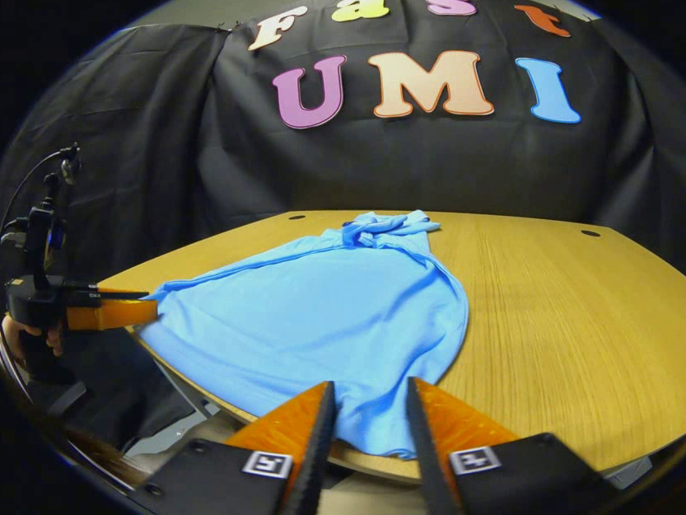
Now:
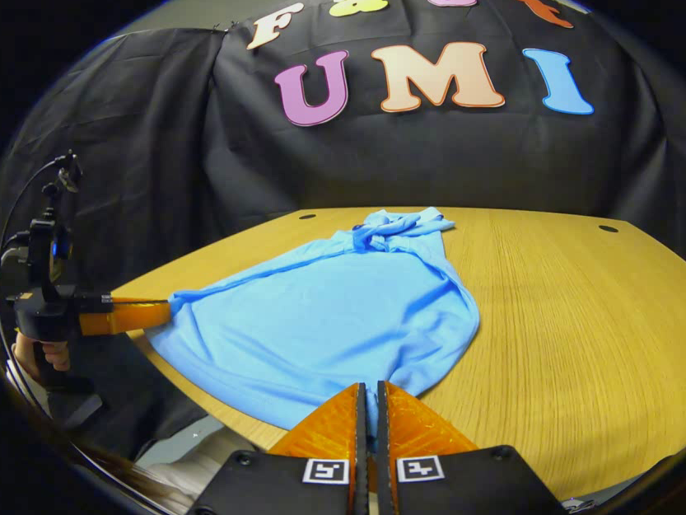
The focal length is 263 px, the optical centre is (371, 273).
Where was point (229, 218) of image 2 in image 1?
[219, 217]
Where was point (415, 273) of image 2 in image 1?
[403, 268]
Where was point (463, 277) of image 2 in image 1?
[450, 273]
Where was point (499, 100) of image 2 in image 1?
[489, 108]
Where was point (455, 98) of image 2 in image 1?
[446, 105]
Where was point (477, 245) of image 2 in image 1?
[461, 245]
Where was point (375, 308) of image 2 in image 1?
[361, 295]
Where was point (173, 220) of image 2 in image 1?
[164, 216]
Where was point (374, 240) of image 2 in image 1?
[362, 236]
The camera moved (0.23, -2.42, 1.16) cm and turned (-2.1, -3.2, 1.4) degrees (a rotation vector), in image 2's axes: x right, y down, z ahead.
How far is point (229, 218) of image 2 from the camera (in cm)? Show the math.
Match in image 1: (219, 217)
Lens distortion: too large to triangulate
Depth ≈ 98.0 cm
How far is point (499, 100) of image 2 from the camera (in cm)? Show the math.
Match in image 1: (489, 108)
Lens distortion: too large to triangulate
Depth ≈ 51.8 cm
